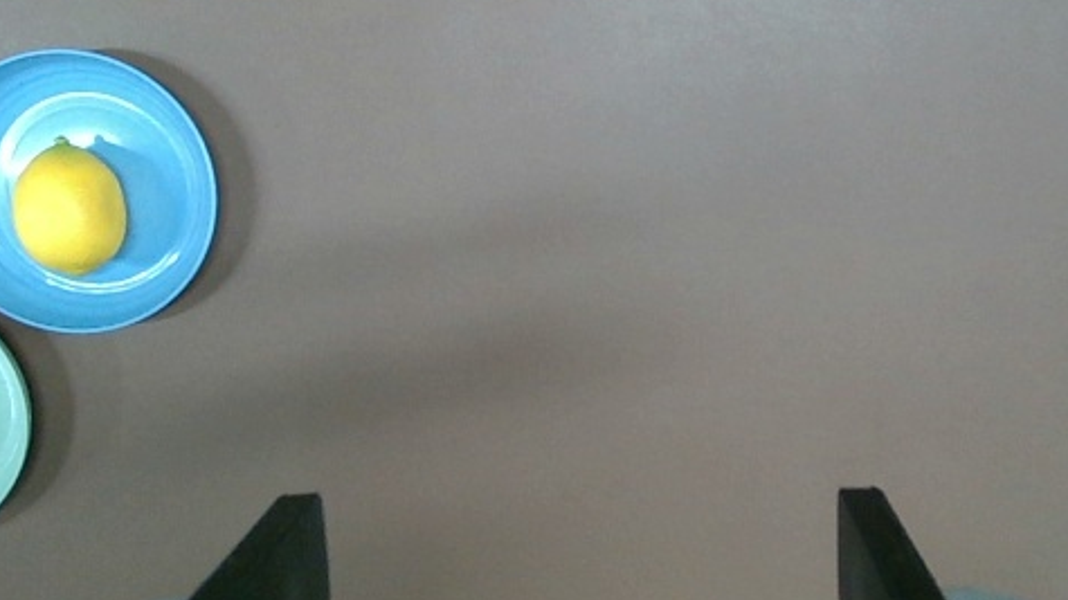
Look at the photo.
The lemon is roughly 3.1 inches across.
Relative to the camera, the lemon sits at a depth of 22.0 inches.
